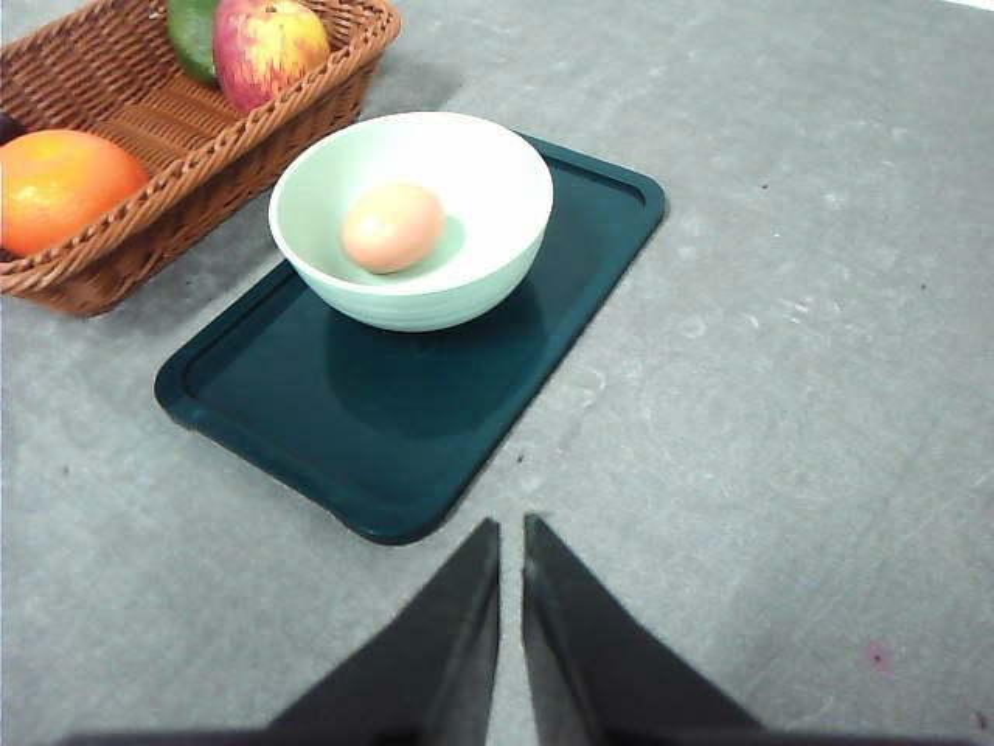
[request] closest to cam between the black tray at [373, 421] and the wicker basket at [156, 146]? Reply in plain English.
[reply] In this photo, of the black tray at [373, 421] and the wicker basket at [156, 146], the one closer to the camera is the black tray.
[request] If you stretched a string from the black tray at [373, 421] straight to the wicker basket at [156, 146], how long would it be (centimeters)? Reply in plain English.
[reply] Measured in 3D, the distance from the black tray at [373, 421] to the wicker basket at [156, 146] is 27.1 centimeters.
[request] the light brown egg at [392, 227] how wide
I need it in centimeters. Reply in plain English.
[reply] The width of the light brown egg at [392, 227] is 5.6 centimeters.
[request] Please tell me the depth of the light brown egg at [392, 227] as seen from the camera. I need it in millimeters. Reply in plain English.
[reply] Looking through the camera, the light brown egg at [392, 227] is about 355 millimeters away.
